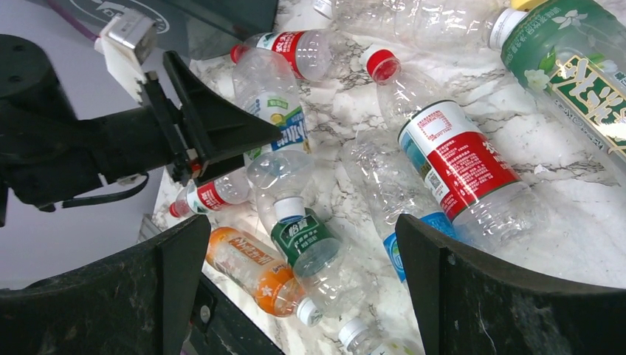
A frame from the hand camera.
[request] Measure how far the orange bottle at pixel 240,257 is from the gripper's fingertips. In cm, please. Tell me briefly.
[reply] Roughly 30.3 cm.
